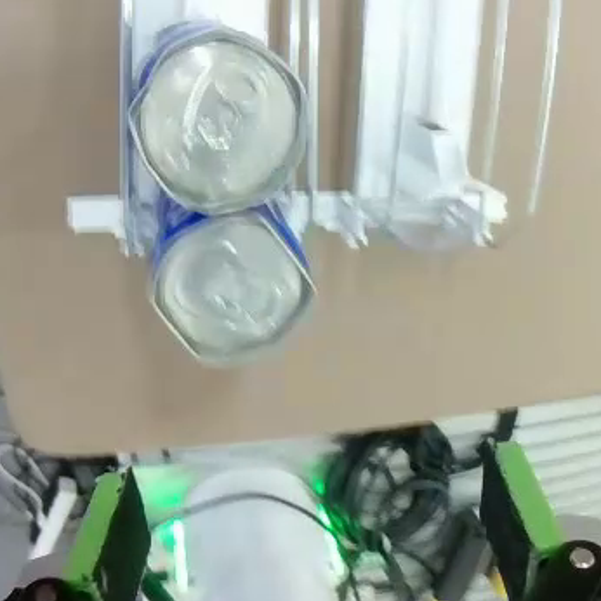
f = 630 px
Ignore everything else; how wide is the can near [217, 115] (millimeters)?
54 mm
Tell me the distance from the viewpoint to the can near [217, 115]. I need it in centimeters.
17.5 cm
